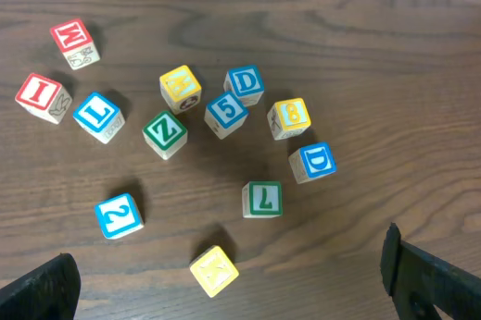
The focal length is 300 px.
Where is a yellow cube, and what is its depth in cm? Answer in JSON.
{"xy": [213, 269], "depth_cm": 24.8}
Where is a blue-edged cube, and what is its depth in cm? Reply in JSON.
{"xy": [117, 211], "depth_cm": 24.8}
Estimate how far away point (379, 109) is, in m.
0.350
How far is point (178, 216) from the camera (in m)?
0.284
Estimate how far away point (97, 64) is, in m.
0.310
